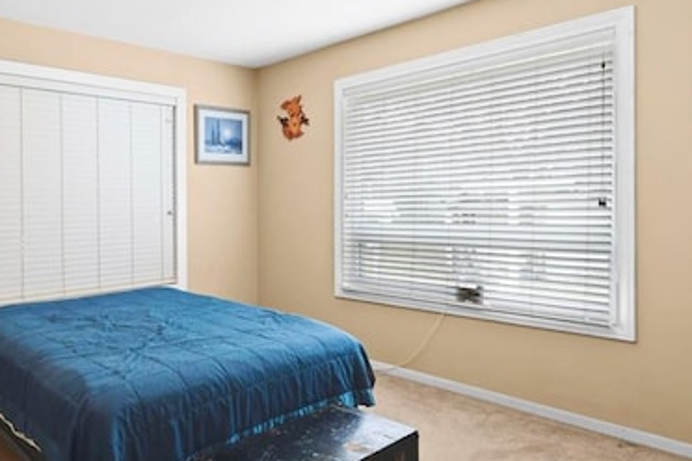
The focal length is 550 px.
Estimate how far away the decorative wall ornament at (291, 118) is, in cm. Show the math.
Opposite edges: (287, 99), (299, 138)
Physical span ~ 34.7 cm
Span in pixels = sqrt((299 - 287)**2 + (138 - 99)**2) = 41 px
Depth = focal length * physical span / span in pixels = 550 * 34.7 / 41 = 465.5 cm
